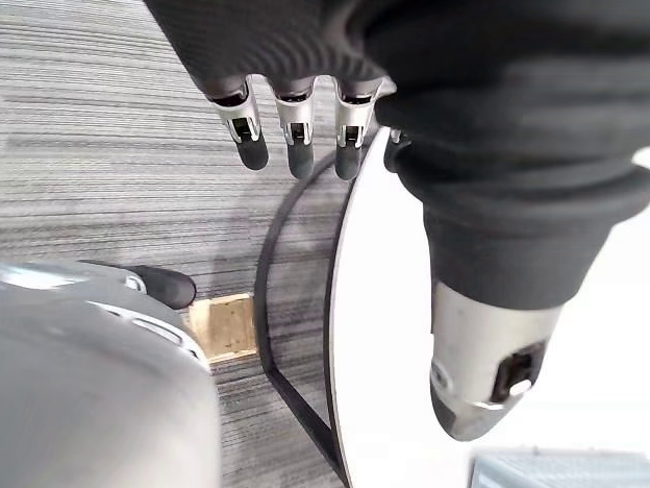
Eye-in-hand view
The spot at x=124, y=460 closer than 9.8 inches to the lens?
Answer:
Yes.
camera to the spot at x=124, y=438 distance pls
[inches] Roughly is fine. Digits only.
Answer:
6
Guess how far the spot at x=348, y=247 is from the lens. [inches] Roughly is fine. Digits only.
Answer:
11
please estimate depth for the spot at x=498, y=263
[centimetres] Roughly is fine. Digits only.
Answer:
6
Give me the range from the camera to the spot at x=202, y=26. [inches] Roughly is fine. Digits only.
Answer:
3
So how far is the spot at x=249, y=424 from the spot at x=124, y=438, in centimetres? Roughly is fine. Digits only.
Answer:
53
